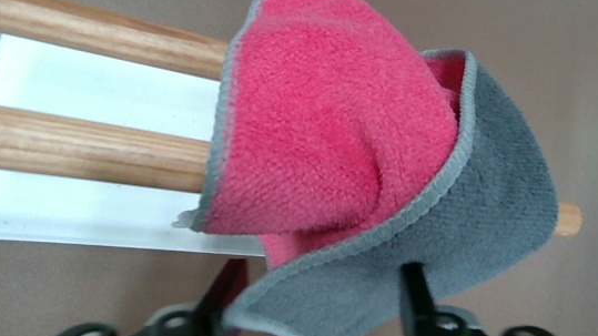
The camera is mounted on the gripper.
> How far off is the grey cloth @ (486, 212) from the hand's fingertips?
about 6.8 centimeters
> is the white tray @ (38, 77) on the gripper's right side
no
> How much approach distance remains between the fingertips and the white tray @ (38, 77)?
about 5.4 centimeters
